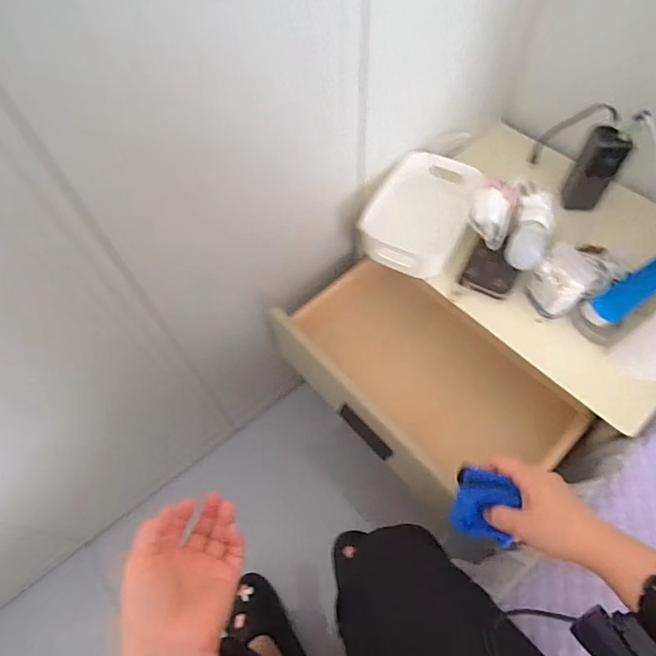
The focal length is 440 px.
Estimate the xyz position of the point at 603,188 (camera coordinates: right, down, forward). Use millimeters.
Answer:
(446, -225, 709)

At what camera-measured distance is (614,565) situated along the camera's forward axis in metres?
0.346

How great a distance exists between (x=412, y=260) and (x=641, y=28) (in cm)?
46.6

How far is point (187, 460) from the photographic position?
1.075m

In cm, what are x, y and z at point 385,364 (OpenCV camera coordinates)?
(9.3, 5.9, 71.2)

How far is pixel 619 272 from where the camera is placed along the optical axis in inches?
25.67

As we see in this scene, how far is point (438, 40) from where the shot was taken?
77.3 cm

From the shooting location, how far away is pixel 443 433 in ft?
2.181

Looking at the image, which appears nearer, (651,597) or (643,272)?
(651,597)

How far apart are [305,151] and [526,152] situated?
447 mm

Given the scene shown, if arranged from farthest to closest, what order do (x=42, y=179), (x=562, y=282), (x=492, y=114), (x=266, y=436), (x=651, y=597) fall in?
1. (x=266, y=436)
2. (x=492, y=114)
3. (x=562, y=282)
4. (x=42, y=179)
5. (x=651, y=597)

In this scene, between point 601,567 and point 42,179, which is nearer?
point 601,567

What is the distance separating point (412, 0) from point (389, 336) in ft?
1.861

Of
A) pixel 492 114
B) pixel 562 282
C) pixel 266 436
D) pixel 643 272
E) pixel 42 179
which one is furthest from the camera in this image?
pixel 266 436

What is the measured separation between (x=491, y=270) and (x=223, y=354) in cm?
48.6

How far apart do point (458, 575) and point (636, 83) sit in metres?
0.750

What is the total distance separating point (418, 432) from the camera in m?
0.671

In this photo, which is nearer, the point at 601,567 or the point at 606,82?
the point at 601,567

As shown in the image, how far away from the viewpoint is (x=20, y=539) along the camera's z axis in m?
0.922

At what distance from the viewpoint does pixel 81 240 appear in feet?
1.506

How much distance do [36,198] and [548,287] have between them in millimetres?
606

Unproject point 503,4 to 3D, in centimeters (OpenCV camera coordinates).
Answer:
(28.9, -53.4, 72.4)

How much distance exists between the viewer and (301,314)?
0.717 m
